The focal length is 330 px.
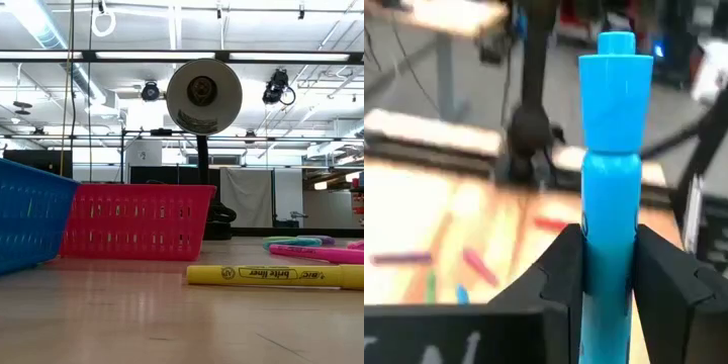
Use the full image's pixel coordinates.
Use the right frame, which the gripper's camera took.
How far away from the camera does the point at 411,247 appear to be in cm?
56.9

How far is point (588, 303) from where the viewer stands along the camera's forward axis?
9.5 centimetres

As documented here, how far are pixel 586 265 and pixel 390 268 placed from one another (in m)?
0.520

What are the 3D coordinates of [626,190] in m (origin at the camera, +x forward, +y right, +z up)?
(0.083, 0.021, -0.002)

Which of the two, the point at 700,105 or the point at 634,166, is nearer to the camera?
the point at 634,166

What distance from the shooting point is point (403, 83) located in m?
2.821

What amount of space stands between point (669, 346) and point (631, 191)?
0.037 m

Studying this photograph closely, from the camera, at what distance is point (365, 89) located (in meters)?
2.650

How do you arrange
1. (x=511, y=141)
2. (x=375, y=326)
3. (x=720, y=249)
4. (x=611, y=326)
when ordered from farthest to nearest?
(x=720, y=249)
(x=511, y=141)
(x=611, y=326)
(x=375, y=326)

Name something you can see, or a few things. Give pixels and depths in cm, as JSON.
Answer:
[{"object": "light blue marker", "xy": [611, 173], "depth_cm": 8.1}]

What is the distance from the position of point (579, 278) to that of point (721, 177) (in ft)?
9.168

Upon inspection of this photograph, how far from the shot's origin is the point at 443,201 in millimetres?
662

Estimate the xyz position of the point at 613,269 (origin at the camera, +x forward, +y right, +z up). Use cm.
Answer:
(8.9, 1.9, -2.4)

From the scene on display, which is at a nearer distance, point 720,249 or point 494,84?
point 720,249

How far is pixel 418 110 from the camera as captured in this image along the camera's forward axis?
253.7 cm

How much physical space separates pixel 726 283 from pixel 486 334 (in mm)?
51

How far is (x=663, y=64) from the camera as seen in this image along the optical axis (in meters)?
3.724

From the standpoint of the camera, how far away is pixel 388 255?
0.551 metres
